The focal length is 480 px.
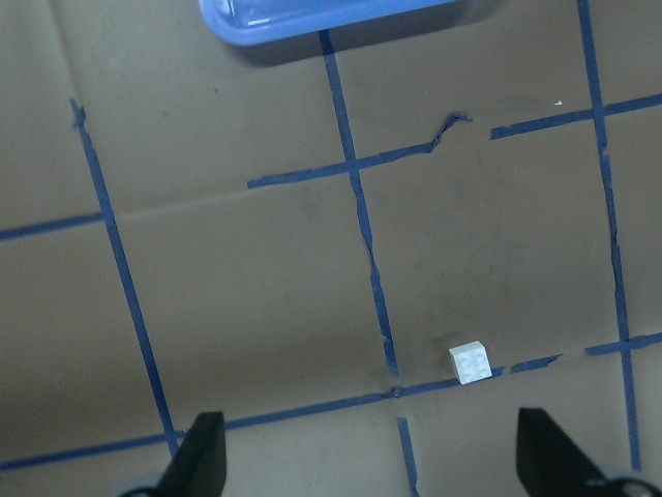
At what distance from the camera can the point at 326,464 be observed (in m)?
0.51

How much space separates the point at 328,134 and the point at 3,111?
0.30 meters

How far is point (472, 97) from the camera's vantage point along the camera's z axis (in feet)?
1.47

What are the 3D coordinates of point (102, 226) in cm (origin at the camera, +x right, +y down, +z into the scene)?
(-22.2, -2.1, 46.3)

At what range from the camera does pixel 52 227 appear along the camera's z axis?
1.518 feet

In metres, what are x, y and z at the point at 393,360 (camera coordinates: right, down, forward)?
(0.061, 0.114, 0.488)

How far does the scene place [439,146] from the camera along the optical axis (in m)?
0.46

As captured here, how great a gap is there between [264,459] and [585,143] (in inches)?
17.72

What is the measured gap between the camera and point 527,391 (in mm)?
496

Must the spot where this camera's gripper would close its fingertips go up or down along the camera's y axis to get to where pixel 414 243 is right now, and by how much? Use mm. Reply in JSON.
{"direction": "up", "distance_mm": 62}

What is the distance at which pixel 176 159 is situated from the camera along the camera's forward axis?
454 mm

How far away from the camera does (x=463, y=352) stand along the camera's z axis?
467mm

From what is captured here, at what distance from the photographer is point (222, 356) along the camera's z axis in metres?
0.48

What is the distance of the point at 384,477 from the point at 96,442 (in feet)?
0.99

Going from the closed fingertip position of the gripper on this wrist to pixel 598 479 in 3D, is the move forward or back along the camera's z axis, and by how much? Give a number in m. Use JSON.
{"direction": "back", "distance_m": 0.051}

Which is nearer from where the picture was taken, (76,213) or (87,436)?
(76,213)

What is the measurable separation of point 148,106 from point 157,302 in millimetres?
188

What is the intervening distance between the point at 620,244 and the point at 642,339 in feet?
0.34

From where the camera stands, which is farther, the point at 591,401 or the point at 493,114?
the point at 591,401

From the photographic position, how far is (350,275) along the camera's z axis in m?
0.47

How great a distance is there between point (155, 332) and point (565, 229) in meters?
0.42

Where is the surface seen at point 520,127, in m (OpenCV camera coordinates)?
(0.177, -0.114, 0.454)

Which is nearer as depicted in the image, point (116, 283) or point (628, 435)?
point (116, 283)

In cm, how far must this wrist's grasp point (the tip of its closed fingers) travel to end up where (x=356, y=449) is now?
37.6

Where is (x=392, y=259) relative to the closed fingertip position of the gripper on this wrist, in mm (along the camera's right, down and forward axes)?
(46, -47, 312)
